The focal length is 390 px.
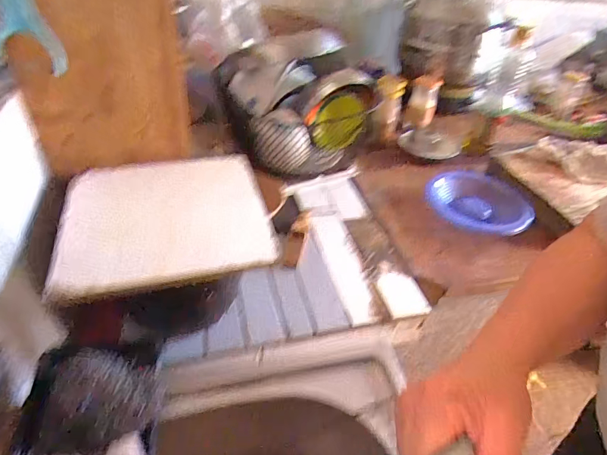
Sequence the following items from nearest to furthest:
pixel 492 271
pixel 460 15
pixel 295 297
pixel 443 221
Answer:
pixel 295 297
pixel 492 271
pixel 443 221
pixel 460 15

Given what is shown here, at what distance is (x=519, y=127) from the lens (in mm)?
1048

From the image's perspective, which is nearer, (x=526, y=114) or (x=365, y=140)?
(x=365, y=140)

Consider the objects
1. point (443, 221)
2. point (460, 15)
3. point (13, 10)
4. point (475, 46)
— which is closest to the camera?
point (13, 10)

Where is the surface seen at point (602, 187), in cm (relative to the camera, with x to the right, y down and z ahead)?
(54.6, -7.2, 71.7)

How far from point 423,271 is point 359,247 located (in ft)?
0.34

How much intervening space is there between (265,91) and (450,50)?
19.75 inches

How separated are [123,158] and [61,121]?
0.249 ft

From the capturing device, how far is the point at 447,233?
25.91 inches

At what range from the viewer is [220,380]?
1.322 ft

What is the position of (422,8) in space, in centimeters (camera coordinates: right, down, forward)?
(30.5, -56.5, 101.0)

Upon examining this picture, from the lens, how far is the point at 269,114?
0.66 metres

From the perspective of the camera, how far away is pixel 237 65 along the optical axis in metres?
0.66

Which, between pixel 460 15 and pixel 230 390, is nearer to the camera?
pixel 230 390

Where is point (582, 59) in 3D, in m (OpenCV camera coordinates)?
(0.865, -0.522, 1.218)

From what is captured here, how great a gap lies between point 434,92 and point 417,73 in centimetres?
5.9

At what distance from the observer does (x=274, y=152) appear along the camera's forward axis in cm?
66.2

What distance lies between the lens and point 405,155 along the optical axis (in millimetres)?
842

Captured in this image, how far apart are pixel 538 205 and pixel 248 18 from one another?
0.75 meters

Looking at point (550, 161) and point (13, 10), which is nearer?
point (13, 10)

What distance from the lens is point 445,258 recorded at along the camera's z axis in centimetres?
61.7

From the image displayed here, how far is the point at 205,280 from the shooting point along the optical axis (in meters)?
0.35

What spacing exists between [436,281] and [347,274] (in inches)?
5.24
